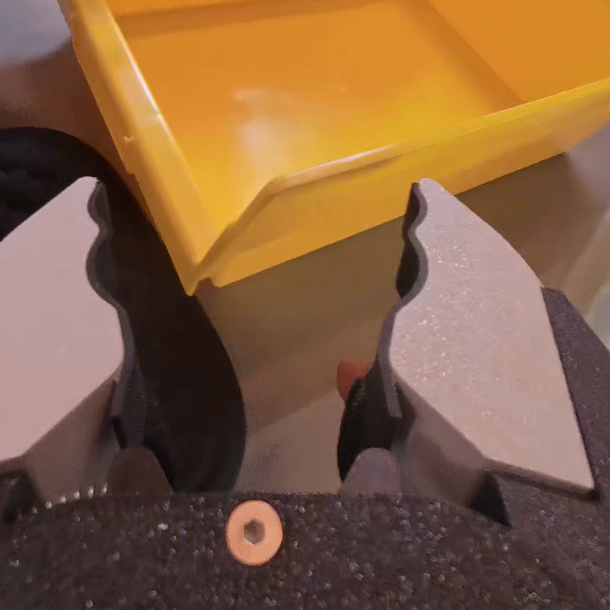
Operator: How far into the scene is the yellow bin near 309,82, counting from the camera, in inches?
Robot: Its depth is about 10.8 inches.
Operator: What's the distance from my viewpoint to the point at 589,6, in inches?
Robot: 10.5 inches, roughly.
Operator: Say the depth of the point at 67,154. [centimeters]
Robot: Roughly 19.0 centimeters.
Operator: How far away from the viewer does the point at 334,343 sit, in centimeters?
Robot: 22.2 centimeters.
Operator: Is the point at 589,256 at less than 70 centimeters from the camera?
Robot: Yes
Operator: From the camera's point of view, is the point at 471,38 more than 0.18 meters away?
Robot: Yes
